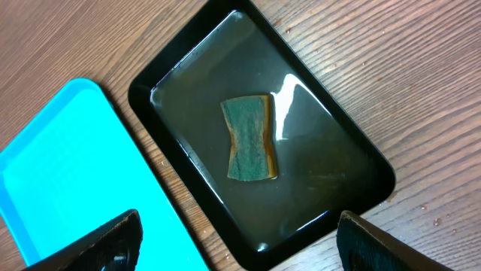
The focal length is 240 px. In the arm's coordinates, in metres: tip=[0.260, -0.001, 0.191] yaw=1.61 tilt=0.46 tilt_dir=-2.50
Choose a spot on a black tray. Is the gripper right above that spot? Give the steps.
Black tray: pixel (228, 59)
Going straight down, the gripper lands at: (285, 156)
Gap right in the image ≈ -0.070 m
Gap up in the image ≈ 0.116 m
Image right, in the arm's axes = (cos(yaw), sin(yaw)) = (cos(1.61), sin(1.61)) = (-0.039, 0.999)
Image up, in the arm's axes = (-sin(yaw), cos(yaw)) = (-0.999, -0.039)
Move = gap right * image right + gap up * image up = -0.070 * (-0.039, 0.999) + 0.116 * (-0.999, -0.039) = (-0.113, -0.074) m
Target = tip + move = (0.260, -0.001) + (-0.113, -0.074) = (0.147, -0.075) m
Length of the move = sqrt((-0.113)^2 + (-0.074)^2) = 0.135 m
Lined up (within 0.02 m)? 0.135 >= 0.02, so no
